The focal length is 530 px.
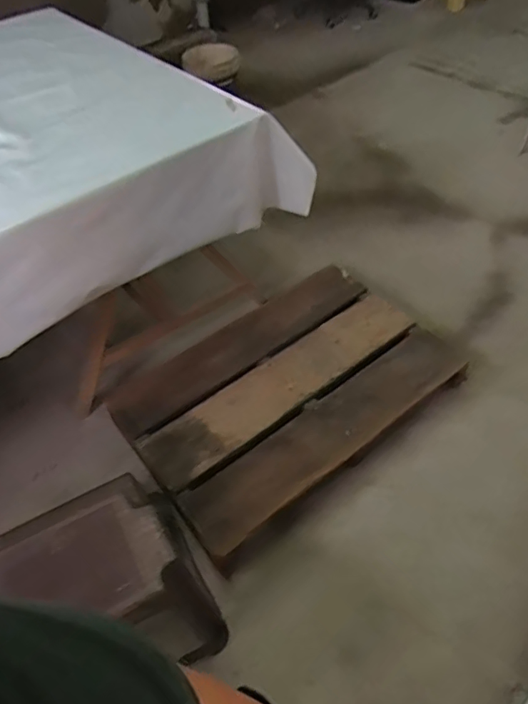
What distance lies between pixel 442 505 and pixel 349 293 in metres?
0.837

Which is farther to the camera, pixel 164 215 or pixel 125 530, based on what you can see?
pixel 164 215

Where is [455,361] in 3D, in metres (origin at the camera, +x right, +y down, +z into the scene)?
(0.614, 0.031, 1.700)

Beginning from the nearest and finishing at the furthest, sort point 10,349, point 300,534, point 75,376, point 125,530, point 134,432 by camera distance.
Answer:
point 125,530 → point 10,349 → point 300,534 → point 134,432 → point 75,376

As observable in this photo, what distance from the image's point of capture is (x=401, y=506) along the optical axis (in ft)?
4.897

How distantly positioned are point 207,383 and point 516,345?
1061 millimetres

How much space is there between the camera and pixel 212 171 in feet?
4.280

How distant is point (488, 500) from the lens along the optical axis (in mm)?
1496

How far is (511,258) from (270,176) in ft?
4.296

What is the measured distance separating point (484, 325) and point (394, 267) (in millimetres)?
564

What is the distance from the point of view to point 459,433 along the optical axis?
1.630 metres

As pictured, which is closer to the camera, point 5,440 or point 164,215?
point 164,215

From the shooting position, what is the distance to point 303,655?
1295 millimetres

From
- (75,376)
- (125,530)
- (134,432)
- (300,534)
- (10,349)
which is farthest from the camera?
(75,376)

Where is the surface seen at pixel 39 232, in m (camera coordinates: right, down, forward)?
(-0.473, -0.252, 1.117)

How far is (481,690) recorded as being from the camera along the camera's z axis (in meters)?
1.153

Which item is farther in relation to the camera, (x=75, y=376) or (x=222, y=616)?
(x=75, y=376)

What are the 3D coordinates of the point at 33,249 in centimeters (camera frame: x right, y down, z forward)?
(-49.2, -21.8, 113.2)

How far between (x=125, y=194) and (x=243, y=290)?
2.613ft

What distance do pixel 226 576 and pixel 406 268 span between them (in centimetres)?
151.9

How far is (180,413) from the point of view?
1.697 meters

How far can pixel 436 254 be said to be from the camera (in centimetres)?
242.3

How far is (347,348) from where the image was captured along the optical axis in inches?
69.52
